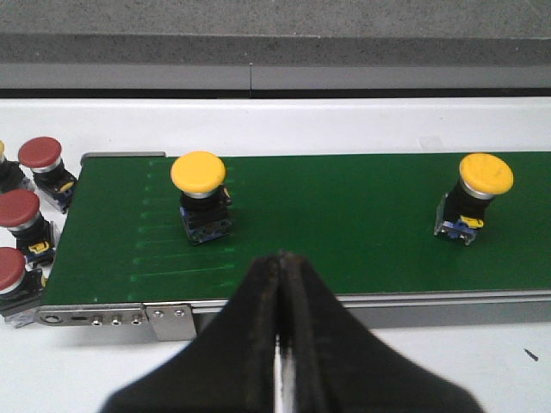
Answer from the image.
In a left-right mirrored copy of the photo, which side of the red button at <39, 152> is the yellow button at <485, 172> on, right or left?
Answer: left
Which side of the red button at <39, 152> would you tap to send it toward the middle of the picture, left or right?
Answer: left
For the yellow button at <485, 172> to be deleted by the crop, which half of the frame should be trimmed off, right or left?
Answer: right
